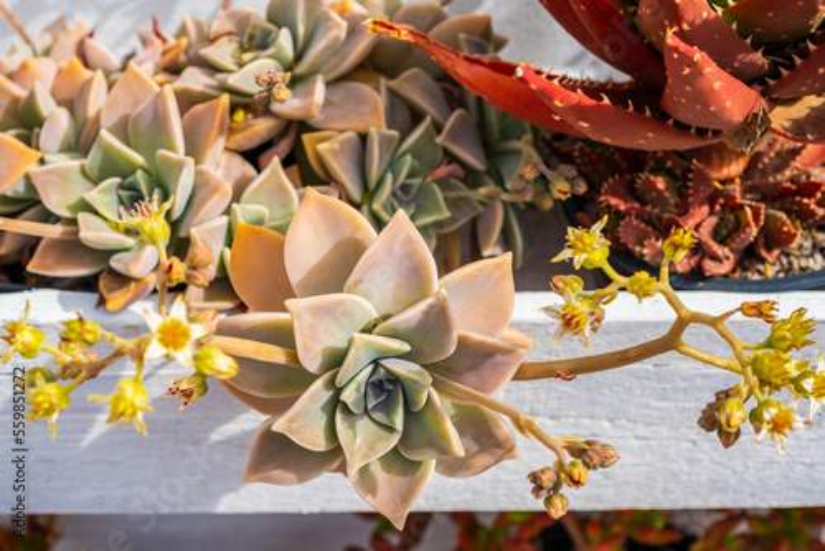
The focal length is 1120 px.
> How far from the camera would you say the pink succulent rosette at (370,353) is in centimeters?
33.5 centimetres.
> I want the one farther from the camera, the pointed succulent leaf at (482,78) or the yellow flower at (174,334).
The pointed succulent leaf.
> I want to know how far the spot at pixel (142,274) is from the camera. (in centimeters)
40.7 centimetres.
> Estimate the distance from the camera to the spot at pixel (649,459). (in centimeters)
44.9 centimetres.
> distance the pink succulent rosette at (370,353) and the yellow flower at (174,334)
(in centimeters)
6.5 centimetres.
